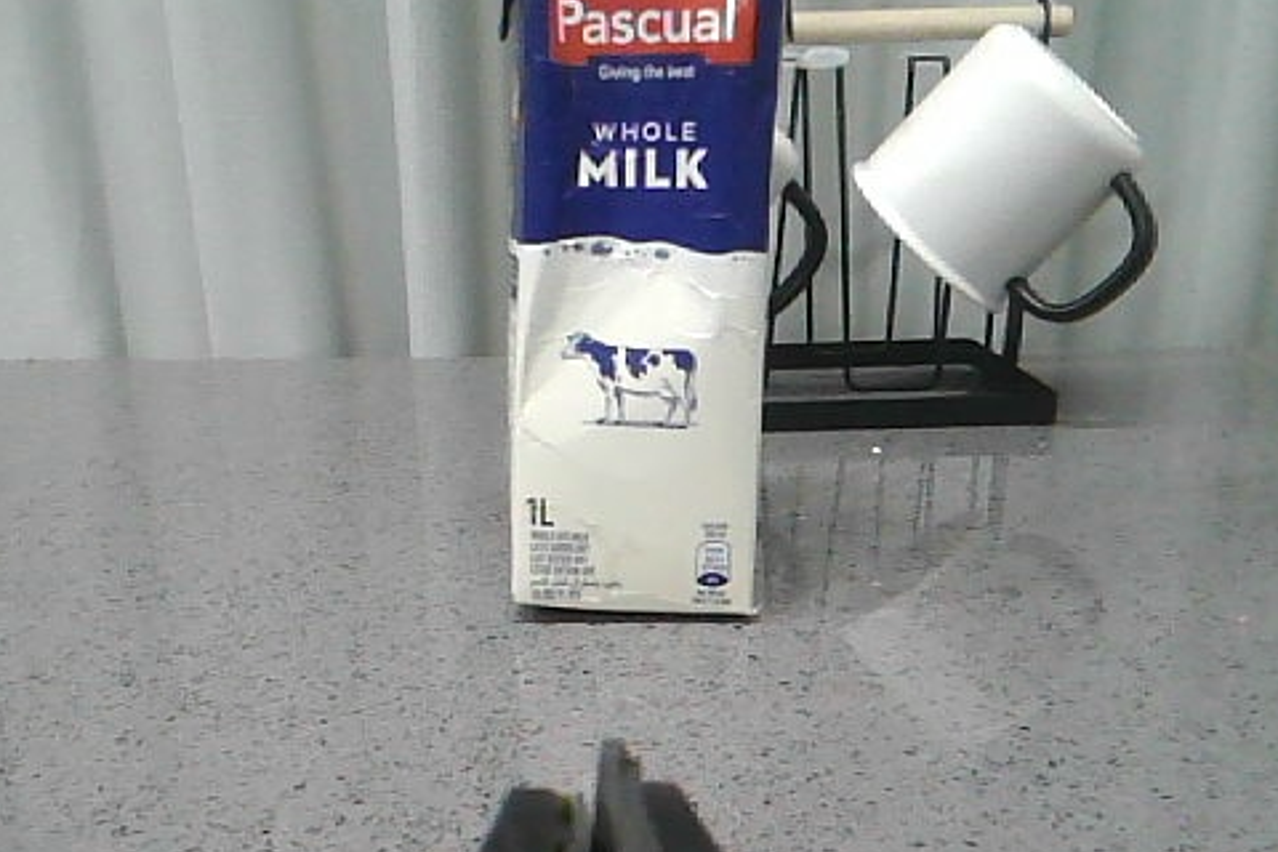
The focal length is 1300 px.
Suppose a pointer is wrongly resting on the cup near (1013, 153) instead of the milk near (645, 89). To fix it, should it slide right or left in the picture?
left

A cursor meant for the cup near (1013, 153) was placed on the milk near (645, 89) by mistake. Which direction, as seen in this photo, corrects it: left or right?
right

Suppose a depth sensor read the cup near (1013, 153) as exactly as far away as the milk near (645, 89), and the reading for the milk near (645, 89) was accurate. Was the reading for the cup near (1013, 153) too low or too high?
too low

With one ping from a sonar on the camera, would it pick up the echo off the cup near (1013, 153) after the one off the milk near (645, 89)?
yes

